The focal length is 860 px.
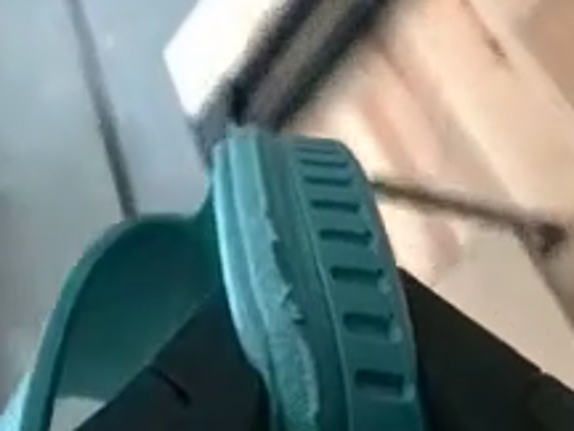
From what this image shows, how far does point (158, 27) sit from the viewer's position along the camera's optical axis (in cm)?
269.9

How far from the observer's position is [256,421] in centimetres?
7.0

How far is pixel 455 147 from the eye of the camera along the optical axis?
534mm

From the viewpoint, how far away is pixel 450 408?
0.234 ft

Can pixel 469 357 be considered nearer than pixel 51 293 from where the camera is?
Yes

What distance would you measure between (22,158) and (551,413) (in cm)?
356.4

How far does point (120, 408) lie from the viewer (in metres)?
0.069

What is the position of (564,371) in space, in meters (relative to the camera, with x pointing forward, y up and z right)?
(0.404, -0.070, 0.126)

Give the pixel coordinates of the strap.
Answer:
[83, 347]

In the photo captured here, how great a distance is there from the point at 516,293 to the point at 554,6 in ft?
0.564

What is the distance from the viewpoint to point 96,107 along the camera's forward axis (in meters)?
2.977

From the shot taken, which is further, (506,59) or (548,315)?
(506,59)

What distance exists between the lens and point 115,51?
2.920 metres

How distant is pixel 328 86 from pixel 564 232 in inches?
9.05

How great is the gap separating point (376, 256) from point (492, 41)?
462mm

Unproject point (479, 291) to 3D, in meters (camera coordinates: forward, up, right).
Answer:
(0.448, -0.038, 0.098)

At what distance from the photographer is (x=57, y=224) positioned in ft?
10.214

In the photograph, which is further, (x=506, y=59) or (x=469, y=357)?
(x=506, y=59)
